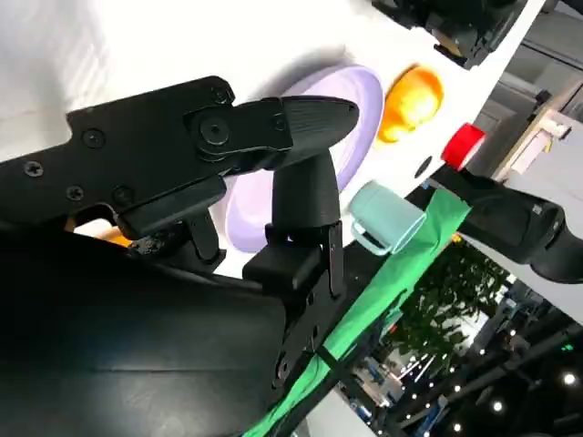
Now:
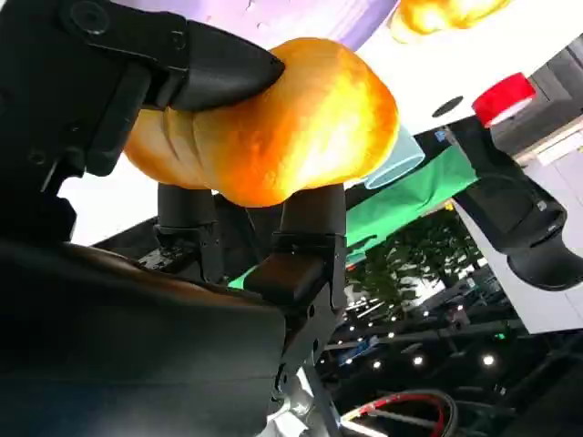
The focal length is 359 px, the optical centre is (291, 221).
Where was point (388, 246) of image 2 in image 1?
[416, 296]
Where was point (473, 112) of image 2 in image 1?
[443, 161]
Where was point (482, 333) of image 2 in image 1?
[548, 352]
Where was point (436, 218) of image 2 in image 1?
[449, 252]
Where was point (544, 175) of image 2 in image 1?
[526, 181]
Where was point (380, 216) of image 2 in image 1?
[403, 270]
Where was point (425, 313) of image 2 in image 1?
[481, 351]
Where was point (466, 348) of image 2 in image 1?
[540, 373]
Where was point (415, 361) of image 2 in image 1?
[495, 408]
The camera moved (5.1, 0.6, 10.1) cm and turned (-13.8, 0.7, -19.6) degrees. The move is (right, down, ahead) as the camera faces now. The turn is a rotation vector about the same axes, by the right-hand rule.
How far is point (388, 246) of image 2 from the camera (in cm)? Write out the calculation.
Same point in image 1: (416, 296)
Lens distortion: small
Corrected for the turn = (416, 296) rotated by (13.8, -0.7, 19.6) degrees = (390, 245)
Parallax in x = 390 - 388 = 2 px, too small to triangulate
Estimated depth ≈ 382.9 cm
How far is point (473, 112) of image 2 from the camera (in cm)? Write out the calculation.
Same point in image 1: (443, 161)
Lens distortion: small
Corrected for the turn = (443, 161) rotated by (13.8, -0.7, 19.6) degrees = (473, 128)
Parallax in y = 128 - 112 = 16 px
Pixels from centre = 128 - 221 = -93 px
Depth = (focal length · move down - pixels from centre · move ahead) / parallax = (359 · 0.6 - (-93) · 10.1) / 16 = (215.4 - (-939.3)) / 16 = 1154.7 / 16 = 72.2 cm
